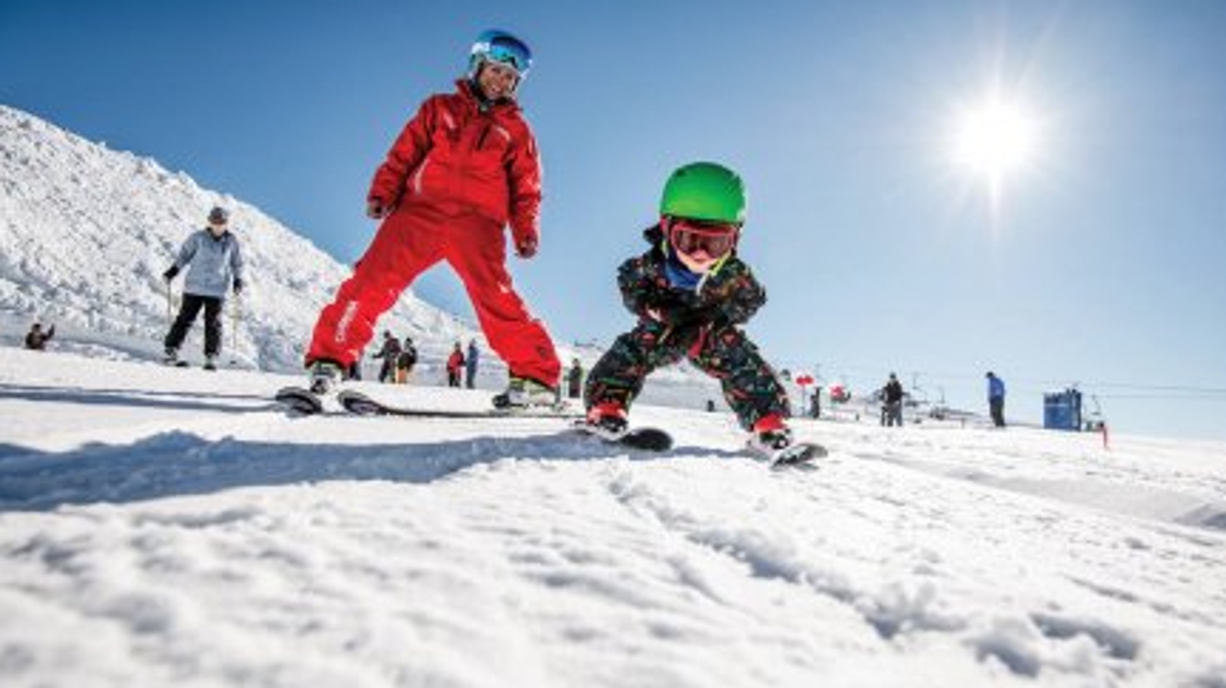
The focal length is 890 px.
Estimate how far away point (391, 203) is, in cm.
295.2
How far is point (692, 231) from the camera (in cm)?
264.1
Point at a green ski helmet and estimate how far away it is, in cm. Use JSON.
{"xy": [704, 194], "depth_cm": 266.1}
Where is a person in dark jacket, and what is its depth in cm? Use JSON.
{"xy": [692, 311], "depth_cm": 269.3}
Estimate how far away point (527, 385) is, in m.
3.093
